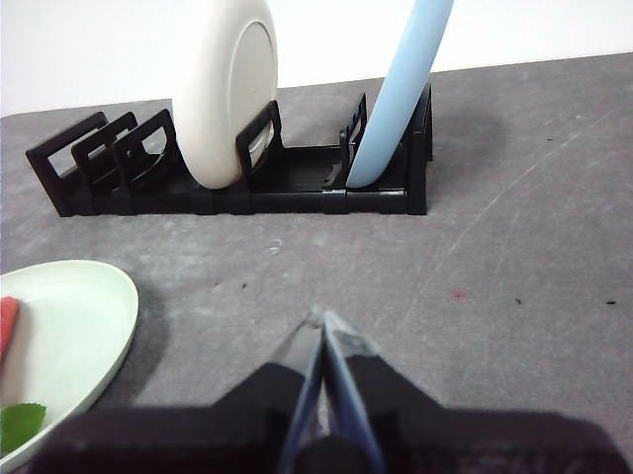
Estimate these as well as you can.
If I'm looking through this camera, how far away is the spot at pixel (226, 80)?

0.363 m.

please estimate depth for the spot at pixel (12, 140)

0.776 m.

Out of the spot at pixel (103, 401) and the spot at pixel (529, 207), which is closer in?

The spot at pixel (103, 401).

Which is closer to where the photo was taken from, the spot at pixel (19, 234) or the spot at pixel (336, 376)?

The spot at pixel (336, 376).

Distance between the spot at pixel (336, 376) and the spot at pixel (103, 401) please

0.235 m.

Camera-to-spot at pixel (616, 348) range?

0.248 m.

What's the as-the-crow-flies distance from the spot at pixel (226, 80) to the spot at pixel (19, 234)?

0.297 m.

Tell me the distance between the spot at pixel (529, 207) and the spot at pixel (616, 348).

0.150 m.

